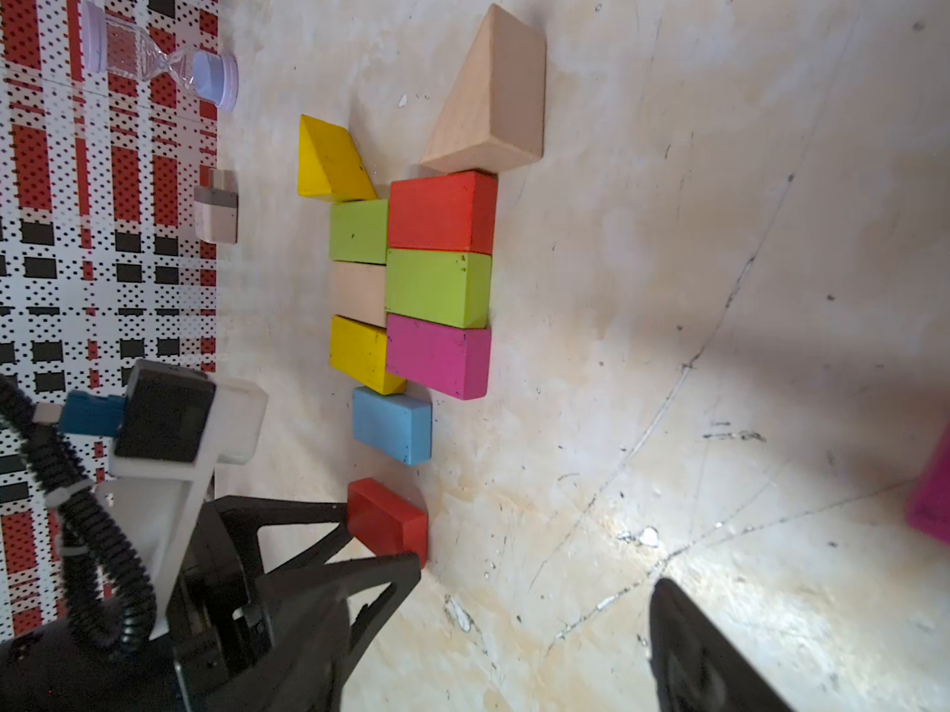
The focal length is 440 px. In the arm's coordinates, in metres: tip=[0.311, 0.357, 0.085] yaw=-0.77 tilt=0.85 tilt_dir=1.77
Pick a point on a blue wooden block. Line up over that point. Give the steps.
Blue wooden block: at (392, 422)
Where the gripper would land: (646, 520)
Gap right in the image ≈ -0.131 m
Gap up in the image ≈ 0.019 m
Image right, in the arm's axes = (cos(yaw), sin(yaw)) = (cos(-0.77), sin(-0.77)) = (0.718, -0.696)
Image up, in the arm's axes = (-sin(yaw), cos(yaw)) = (0.696, 0.718)
Move = gap right × image right + gap up × image up = -0.131 × (0.718, -0.696) + 0.019 × (0.696, 0.718) = (-0.081, 0.105) m
Goal = tip + move = (0.311, 0.357) + (-0.081, 0.105) = (0.230, 0.462) m
Distance to move = √((-0.081)² + 0.105²) = 0.133 m
Lined up before moving (within 0.02 m)? 0.133 ≥ 0.02, so no
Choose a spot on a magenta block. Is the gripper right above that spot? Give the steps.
Magenta block: at (441, 356)
Where the gripper would land: (646, 520)
Gap right in the image ≈ -0.089 m
Gap up in the image ≈ 0.052 m
Image right, in the arm's axes = (cos(yaw), sin(yaw)) = (cos(-0.77), sin(-0.77)) = (0.718, -0.696)
Image up, in the arm's axes = (-sin(yaw), cos(yaw)) = (0.696, 0.718)
Move = gap right × image right + gap up × image up = -0.089 × (0.718, -0.696) + 0.052 × (0.696, 0.718) = (-0.028, 0.099) m
Goal = tip + move = (0.311, 0.357) + (-0.028, 0.099) = (0.283, 0.456) m
Distance to move = √((-0.028)² + 0.099²) = 0.103 m
Lined up (within 0.02 m)? 0.103 ≥ 0.02, so no
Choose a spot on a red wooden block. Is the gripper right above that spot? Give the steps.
Red wooden block: at (441, 209)
Where the gripper would land: (646, 520)
Gap right in the image ≈ -0.084 m
Gap up in the image ≈ 0.111 m
Image right, in the arm's axes = (cos(yaw), sin(yaw)) = (cos(-0.77), sin(-0.77)) = (0.718, -0.696)
Image up, in the arm's axes = (-sin(yaw), cos(yaw)) = (0.696, 0.718)
Move = gap right × image right + gap up × image up = -0.084 × (0.718, -0.696) + 0.111 × (0.696, 0.718) = (0.017, 0.138) m
Goal = tip + move = (0.311, 0.357) + (0.017, 0.138) = (0.328, 0.495) m
Distance to move = √(0.017² + 0.138²) = 0.139 m
Lined up (within 0.02 m)? 0.139 ≥ 0.02, so no
